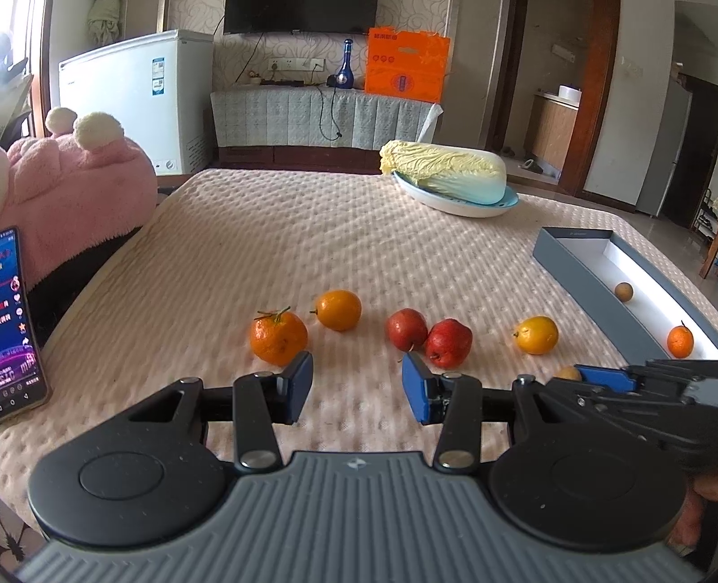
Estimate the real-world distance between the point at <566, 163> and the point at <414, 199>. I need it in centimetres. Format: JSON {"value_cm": 267.2}
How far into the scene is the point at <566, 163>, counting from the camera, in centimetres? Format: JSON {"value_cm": 234.4}
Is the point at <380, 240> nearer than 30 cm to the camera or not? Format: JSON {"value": false}
